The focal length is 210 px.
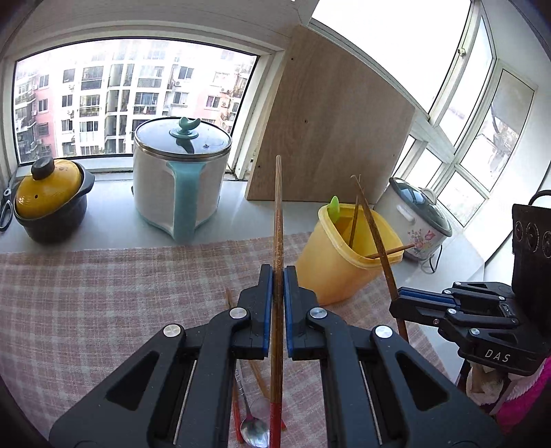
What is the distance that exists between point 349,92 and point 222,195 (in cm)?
39.2

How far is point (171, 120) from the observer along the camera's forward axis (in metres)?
0.327

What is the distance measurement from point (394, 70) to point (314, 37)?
17.87 inches

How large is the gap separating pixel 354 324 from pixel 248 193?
1.147 ft

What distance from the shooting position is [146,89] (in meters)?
0.330

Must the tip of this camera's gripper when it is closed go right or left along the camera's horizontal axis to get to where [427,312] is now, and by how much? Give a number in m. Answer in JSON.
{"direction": "right", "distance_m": 0.106}

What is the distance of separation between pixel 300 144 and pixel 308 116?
2.70 inches

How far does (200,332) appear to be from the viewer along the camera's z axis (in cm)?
7.0

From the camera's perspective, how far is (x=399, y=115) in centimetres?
54.8

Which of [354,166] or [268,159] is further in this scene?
[354,166]

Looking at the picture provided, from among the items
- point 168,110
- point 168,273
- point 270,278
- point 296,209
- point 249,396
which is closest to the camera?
point 270,278

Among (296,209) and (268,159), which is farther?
(296,209)

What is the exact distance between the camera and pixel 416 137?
830 mm

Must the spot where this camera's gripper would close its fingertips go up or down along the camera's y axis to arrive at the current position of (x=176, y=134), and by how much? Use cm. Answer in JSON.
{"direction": "up", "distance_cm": 16.3}

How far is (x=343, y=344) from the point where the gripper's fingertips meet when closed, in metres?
0.074

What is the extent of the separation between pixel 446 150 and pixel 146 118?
1.569 metres

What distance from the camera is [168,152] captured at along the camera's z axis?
9.52 inches

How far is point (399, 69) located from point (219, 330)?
0.899 meters

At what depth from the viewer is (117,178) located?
0.371m

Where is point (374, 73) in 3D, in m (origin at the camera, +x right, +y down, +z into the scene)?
(0.260, -0.378, 0.419)

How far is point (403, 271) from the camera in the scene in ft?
1.633

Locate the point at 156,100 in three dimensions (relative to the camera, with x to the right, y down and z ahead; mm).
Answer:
(-262, -257, 361)

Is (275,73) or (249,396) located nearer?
(249,396)

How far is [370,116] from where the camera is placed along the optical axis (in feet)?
1.640

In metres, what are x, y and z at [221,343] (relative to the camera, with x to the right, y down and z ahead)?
(-0.019, 0.043, 0.061)

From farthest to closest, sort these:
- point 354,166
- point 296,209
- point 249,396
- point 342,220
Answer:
point 354,166 > point 296,209 > point 342,220 > point 249,396

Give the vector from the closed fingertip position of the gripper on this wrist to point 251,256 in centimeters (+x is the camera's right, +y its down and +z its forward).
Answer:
(-4.2, 3.3, 23.1)
